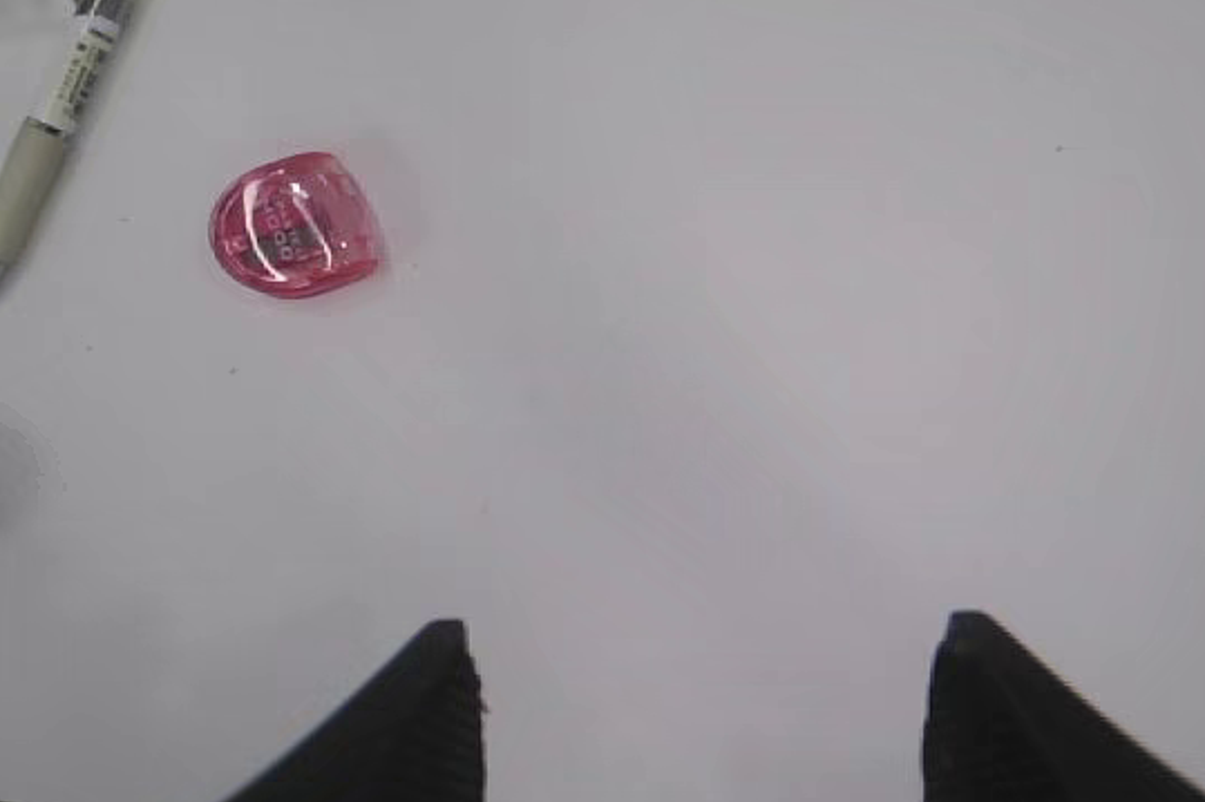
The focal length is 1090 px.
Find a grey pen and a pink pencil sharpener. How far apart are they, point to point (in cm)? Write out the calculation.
Grey pen: pixel (39, 146), depth ≈ 30.0 cm
Pink pencil sharpener: pixel (291, 226), depth ≈ 30.4 cm
Gap across the image ≈ 7.0 cm
Depth gap = 30.4 − 30.0 = 0.4 cm
Distance = √(gap across the image² + depth gap²) = √(7.0² + 0.4²) = 7.0 cm
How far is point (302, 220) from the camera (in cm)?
30.5
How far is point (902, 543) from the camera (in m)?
0.347
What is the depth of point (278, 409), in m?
0.320
